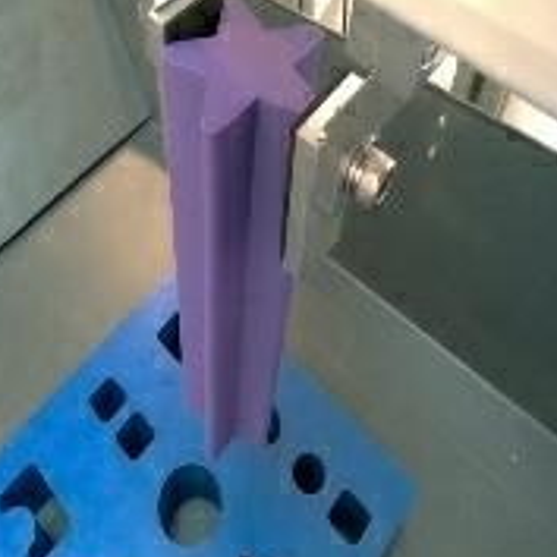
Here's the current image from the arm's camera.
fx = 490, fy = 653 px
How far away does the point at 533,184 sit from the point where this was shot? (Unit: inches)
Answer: 13.0 in, roughly.
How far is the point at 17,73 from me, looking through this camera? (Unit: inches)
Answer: The camera is 19.3 in from the point at 17,73.
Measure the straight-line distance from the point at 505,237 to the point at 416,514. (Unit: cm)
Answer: Just about 16.3 cm.
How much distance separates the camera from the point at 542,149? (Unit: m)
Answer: The depth is 0.317 m.
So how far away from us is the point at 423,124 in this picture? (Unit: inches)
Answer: Looks like 14.1 in.
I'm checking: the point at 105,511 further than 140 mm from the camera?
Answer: yes
